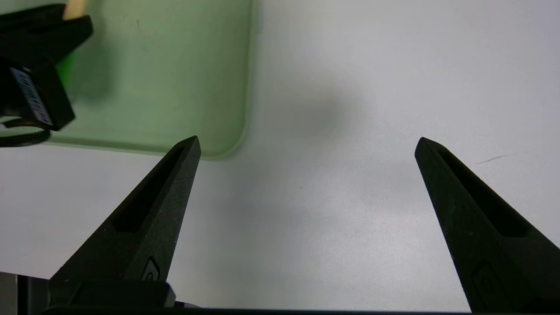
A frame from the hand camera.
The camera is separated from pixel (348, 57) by 9.1 in.
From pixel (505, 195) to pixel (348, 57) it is 6.6 in.
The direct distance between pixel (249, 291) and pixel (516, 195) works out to 9.4 in.
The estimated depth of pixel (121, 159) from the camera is 10.5 in.
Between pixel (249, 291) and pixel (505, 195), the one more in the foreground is pixel (505, 195).
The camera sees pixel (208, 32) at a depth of 9.6 in.
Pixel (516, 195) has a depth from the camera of 8.8 in.
